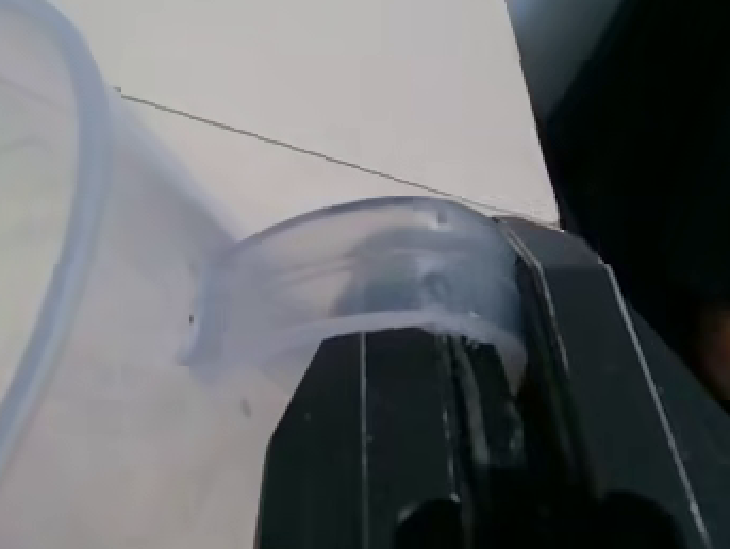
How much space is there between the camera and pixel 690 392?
6.5 centimetres

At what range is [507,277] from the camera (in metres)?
0.07

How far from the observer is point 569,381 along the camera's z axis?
0.208ft

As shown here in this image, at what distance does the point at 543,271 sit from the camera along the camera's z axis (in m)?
0.07

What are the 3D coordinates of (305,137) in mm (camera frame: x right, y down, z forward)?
(-26, -60, 366)

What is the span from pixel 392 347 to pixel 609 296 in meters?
0.02

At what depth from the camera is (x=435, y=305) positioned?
0.235ft

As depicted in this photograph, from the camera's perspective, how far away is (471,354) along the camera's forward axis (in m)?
0.07

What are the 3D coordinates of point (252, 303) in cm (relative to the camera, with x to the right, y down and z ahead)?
(-1.1, 0.3, 8.5)

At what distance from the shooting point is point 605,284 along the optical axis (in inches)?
2.92

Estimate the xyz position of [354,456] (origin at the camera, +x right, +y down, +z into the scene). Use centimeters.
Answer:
(-0.1, 1.3, 6.0)

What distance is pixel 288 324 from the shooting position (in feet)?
0.26

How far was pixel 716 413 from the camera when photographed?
0.211 feet
